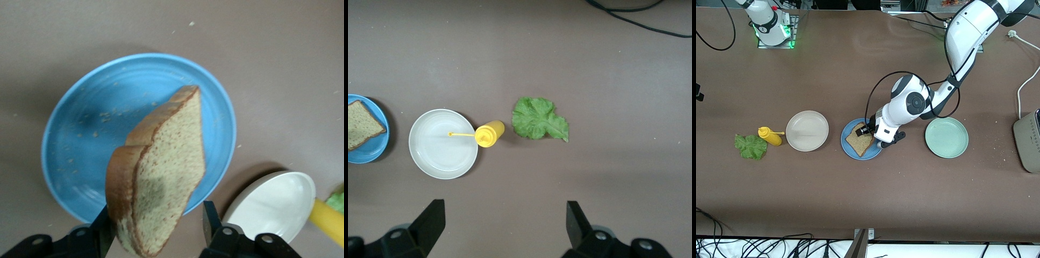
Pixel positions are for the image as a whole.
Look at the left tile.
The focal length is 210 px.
Q1. What does the arm have to do, in the gripper's frame, to bring its fingertips to the slice @ (161,178)?
A1. 0.2 centimeters right, 2.8 centimeters up and 0.6 centimeters back to reach the slice @ (161,178).

